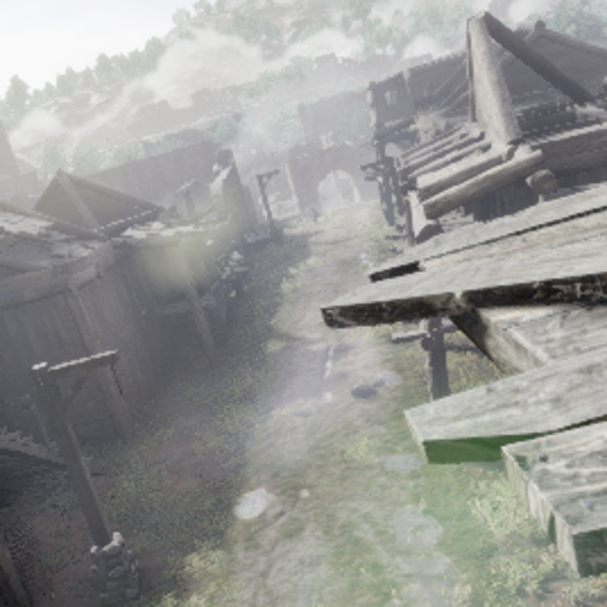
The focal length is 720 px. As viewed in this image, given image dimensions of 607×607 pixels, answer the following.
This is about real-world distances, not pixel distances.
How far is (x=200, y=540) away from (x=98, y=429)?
767 centimetres

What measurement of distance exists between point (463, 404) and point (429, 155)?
19632 millimetres

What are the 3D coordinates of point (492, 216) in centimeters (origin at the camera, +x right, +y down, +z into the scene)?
(517, -241, 2063)

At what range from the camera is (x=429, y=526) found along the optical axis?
43.4 ft

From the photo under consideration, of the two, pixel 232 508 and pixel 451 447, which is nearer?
pixel 451 447

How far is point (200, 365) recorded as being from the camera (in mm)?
25931

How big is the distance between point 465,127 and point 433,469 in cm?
1335

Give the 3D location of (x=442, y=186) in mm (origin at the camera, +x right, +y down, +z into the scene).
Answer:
(3211, -2738, 17397)

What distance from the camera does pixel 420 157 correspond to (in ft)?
77.0

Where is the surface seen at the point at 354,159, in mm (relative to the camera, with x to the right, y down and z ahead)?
(4393, -13014, 66378)

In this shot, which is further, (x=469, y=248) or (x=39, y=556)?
(x=39, y=556)

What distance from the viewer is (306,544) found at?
13568 mm

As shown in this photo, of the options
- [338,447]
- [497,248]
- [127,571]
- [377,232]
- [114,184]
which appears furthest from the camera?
[114,184]

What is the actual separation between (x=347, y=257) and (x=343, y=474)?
21945 millimetres

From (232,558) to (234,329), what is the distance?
49.4ft

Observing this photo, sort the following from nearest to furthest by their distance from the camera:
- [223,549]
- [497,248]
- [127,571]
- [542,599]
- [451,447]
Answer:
[451,447] → [497,248] → [542,599] → [127,571] → [223,549]

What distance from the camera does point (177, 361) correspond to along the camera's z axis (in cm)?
2738

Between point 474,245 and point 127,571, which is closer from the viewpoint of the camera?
point 474,245

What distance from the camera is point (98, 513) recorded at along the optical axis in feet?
42.3

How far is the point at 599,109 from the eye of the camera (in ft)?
65.3

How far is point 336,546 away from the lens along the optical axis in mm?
13292

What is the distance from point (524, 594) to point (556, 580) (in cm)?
60

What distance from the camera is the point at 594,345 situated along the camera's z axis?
273cm
